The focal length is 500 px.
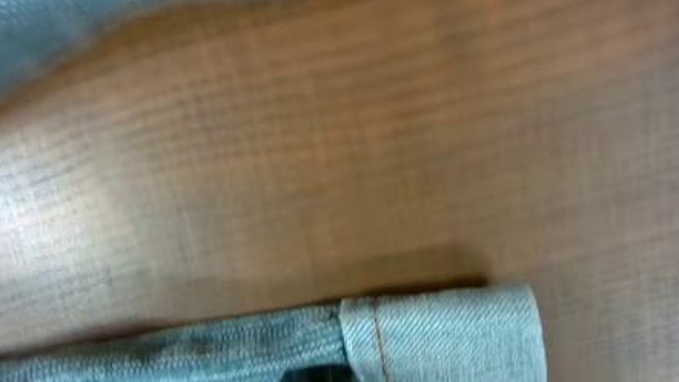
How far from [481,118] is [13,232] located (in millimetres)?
97

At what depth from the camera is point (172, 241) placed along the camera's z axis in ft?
0.326

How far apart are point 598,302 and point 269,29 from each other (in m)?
0.081

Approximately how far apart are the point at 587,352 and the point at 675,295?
0.019 m

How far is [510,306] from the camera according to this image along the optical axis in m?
0.092

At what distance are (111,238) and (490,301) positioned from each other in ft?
0.248

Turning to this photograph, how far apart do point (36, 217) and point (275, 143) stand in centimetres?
5.3

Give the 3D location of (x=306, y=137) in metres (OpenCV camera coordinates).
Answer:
(-0.006, -0.010, 0.096)

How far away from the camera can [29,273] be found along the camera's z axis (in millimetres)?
102

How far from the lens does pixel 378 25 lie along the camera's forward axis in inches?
3.68

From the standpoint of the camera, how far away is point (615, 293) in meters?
0.095

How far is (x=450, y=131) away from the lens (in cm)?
9.4

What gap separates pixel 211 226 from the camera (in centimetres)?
9.9

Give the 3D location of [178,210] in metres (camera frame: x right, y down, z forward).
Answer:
(-0.032, 0.004, 0.099)

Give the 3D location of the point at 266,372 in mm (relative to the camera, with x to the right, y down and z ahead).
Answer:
(-15, 36, 98)

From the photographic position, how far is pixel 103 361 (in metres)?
0.100

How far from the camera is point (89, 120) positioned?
0.098m

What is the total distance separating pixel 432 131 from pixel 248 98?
3.6 centimetres
